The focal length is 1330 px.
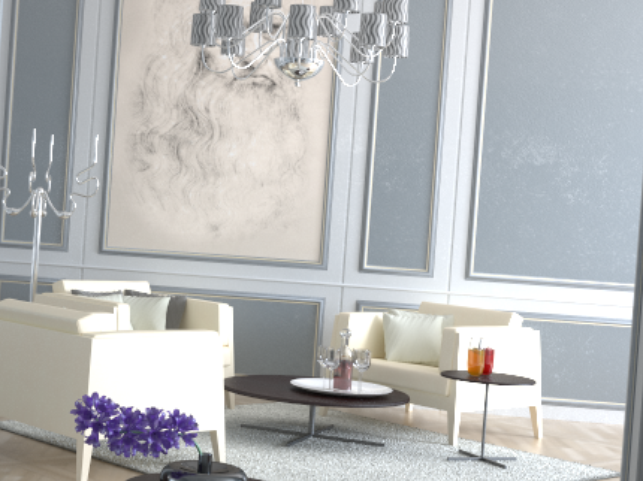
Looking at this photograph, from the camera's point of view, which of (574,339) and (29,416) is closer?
(29,416)

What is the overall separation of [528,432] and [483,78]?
1.95m

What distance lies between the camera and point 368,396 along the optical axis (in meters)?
6.09

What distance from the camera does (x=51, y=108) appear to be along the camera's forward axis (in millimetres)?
7397

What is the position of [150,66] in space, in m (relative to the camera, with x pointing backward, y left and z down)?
(-7.42, 0.96, -0.98)

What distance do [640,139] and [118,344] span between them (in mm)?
3751

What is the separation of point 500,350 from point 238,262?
1.64 metres

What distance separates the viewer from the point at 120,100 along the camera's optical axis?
7.41 metres

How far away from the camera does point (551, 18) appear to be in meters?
7.50

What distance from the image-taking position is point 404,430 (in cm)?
662

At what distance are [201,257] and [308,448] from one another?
1.85 meters

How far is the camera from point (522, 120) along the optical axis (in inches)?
296

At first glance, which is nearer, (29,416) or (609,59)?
(29,416)

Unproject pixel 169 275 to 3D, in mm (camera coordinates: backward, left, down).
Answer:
(-7448, 857, 199)

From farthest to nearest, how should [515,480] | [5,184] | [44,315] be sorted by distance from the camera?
[5,184], [515,480], [44,315]

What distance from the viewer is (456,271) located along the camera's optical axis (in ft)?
24.6

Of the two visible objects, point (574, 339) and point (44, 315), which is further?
point (574, 339)

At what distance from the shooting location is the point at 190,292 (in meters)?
7.44

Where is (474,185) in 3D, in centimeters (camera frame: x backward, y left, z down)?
(-749, -84, -30)

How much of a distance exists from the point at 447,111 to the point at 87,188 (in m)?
2.06

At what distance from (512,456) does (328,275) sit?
174 centimetres

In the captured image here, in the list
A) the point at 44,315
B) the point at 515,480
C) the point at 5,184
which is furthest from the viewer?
the point at 5,184

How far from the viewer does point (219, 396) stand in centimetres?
528
